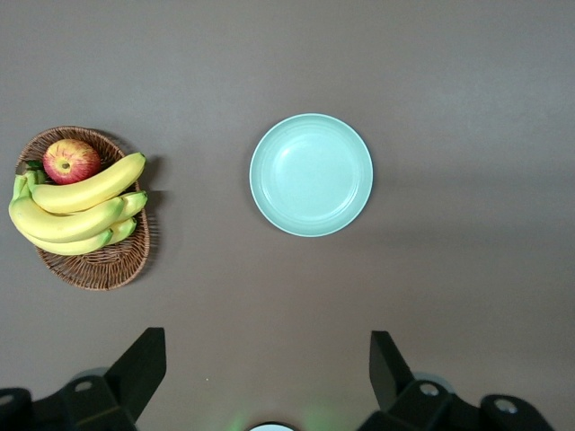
(1) width check, the pale green plate vs 0.34 metres: is it wider
Solution: no
(2) What's the straight distance from the pale green plate at pixel (310, 175) over to the wicker basket at pixel (99, 265)?
Solution: 0.409 metres
(3) What's the depth of the pale green plate in this frame?
Solution: 0.580 metres
